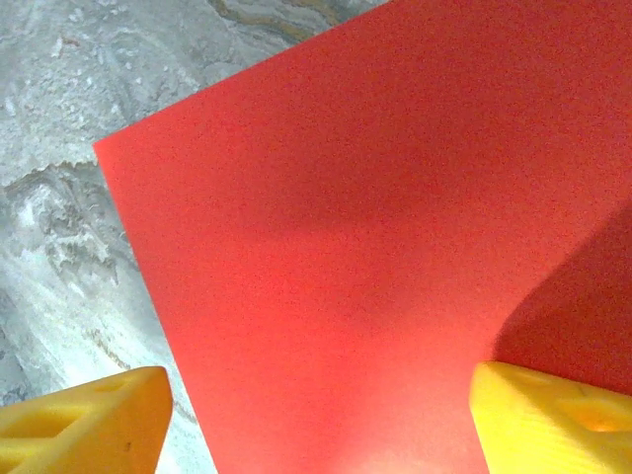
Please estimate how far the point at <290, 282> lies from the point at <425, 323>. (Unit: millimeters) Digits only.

45

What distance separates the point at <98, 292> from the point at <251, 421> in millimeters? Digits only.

129

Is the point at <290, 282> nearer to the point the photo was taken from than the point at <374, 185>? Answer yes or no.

no

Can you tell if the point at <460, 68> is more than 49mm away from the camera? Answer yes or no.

yes

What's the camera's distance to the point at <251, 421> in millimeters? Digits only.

174

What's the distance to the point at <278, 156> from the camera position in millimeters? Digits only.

110

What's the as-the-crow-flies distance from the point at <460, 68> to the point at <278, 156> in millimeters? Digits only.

53

